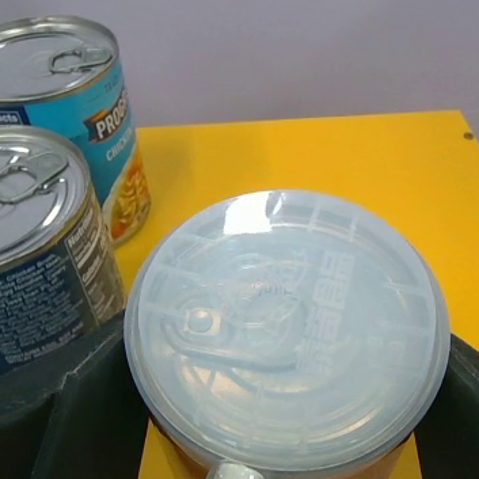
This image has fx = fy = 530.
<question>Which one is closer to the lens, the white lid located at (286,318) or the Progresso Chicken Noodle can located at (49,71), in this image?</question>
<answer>white lid</answer>
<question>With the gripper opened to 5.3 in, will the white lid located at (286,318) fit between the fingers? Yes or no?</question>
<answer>yes</answer>
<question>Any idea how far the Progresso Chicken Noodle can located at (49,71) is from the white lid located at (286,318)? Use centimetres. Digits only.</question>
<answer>22.4</answer>
